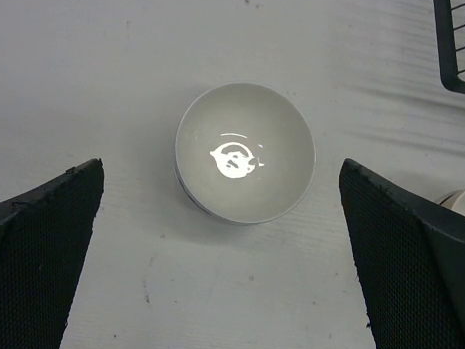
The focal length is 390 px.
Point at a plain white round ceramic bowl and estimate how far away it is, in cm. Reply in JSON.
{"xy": [246, 156], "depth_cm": 37.6}
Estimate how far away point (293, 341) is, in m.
0.355
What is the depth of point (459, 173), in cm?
44.8
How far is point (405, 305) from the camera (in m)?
0.091
